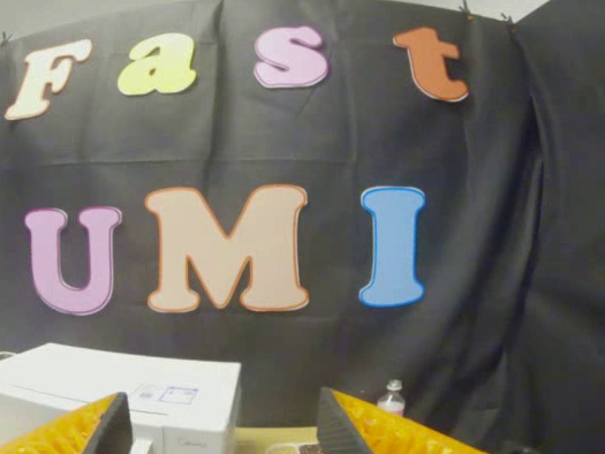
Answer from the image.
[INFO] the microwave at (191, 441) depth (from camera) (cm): 36.2
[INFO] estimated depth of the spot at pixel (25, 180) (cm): 77.9
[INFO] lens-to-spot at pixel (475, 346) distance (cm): 86.1
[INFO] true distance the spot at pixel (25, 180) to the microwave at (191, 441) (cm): 86.5
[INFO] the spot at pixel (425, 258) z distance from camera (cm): 87.2
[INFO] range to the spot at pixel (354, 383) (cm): 81.4
